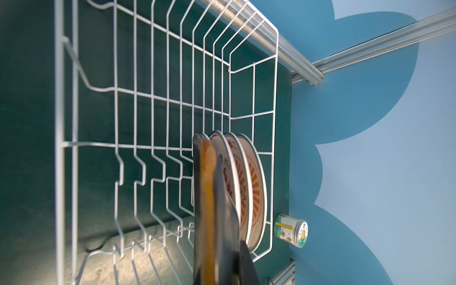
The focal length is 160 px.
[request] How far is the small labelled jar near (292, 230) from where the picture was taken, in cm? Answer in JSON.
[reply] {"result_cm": 52.4}
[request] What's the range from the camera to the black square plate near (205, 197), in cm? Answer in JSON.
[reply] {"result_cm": 7.6}
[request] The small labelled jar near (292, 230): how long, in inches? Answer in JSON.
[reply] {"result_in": 4.5}
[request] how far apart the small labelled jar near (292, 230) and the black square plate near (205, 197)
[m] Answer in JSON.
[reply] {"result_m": 0.544}
